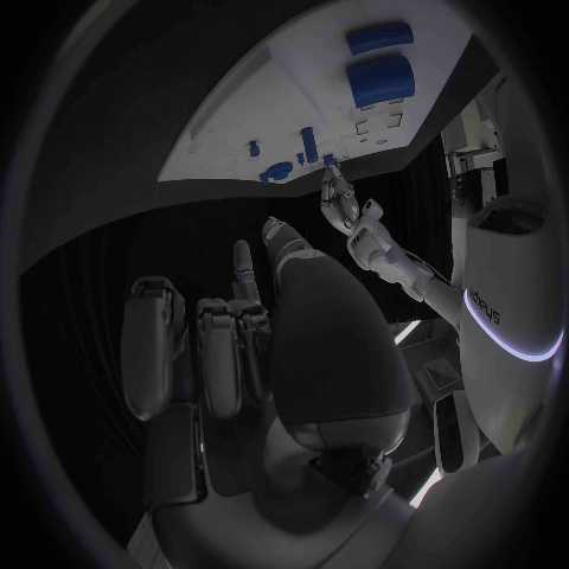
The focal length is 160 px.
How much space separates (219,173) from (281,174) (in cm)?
13.8

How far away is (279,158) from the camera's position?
286 mm

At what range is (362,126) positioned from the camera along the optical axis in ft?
0.540

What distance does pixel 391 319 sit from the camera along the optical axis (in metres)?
1.221

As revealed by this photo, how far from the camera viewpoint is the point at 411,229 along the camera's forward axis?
1089 mm

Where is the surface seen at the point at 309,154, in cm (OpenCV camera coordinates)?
(3.8, -13.5, 18.2)

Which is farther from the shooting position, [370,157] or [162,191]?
[370,157]

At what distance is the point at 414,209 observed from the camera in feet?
3.443

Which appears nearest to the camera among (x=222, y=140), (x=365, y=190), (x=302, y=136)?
(x=222, y=140)

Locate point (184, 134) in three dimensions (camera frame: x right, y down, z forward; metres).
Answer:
(-0.109, -0.134, 0.130)

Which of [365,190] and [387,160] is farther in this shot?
[365,190]

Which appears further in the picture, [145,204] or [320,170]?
[320,170]

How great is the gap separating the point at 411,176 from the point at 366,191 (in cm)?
50.2

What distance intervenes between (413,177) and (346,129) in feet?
4.615

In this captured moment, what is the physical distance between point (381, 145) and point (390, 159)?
0.205 metres

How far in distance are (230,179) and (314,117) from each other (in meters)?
0.238

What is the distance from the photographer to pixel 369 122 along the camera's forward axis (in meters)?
0.158

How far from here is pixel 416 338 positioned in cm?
200.7

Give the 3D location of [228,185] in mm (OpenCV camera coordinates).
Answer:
(-132, -196, 359)

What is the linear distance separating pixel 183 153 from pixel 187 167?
42 mm

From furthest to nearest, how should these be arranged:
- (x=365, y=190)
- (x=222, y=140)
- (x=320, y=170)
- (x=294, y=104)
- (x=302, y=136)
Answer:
(x=365, y=190), (x=320, y=170), (x=302, y=136), (x=222, y=140), (x=294, y=104)

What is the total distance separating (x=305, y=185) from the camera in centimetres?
62.8

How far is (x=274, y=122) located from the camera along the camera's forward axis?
0.484ft
